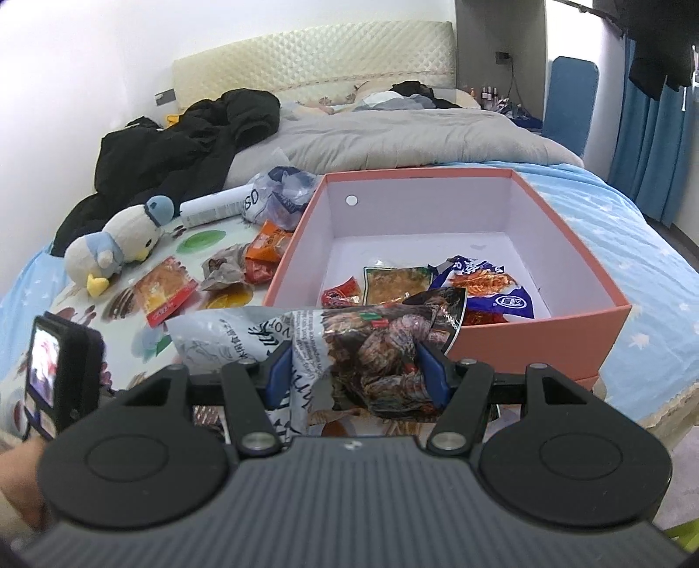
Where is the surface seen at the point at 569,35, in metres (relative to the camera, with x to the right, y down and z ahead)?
(1.218, -1.339, 1.154)

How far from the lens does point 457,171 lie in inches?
18.40

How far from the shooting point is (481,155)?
29.95 inches

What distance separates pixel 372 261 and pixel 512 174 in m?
0.26

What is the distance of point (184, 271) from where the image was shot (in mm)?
510

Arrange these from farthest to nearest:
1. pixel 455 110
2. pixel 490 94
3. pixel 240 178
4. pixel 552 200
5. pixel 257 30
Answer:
pixel 490 94 > pixel 257 30 > pixel 455 110 > pixel 240 178 > pixel 552 200

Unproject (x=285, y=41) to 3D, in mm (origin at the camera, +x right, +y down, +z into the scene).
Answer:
(-412, -1372, 1545)

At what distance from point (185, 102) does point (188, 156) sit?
4.602 ft

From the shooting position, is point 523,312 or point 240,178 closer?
point 523,312

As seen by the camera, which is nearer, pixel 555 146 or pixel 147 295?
pixel 147 295

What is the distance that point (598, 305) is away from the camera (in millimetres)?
233

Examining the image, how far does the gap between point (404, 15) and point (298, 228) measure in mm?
1980

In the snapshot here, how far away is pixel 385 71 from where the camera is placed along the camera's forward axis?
5.525 ft

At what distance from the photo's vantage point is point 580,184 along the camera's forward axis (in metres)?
0.65

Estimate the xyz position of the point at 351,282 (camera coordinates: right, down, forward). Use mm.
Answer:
(-4, 13, 407)

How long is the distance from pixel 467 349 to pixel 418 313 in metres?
0.09

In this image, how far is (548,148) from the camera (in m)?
0.74

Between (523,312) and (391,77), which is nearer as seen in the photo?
(523,312)

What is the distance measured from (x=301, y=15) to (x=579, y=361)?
2.15 meters

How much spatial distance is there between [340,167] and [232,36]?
161.9 cm

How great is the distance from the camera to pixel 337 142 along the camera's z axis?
31.09 inches

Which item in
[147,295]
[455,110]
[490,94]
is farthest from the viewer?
[490,94]

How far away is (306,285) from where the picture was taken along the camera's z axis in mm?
368
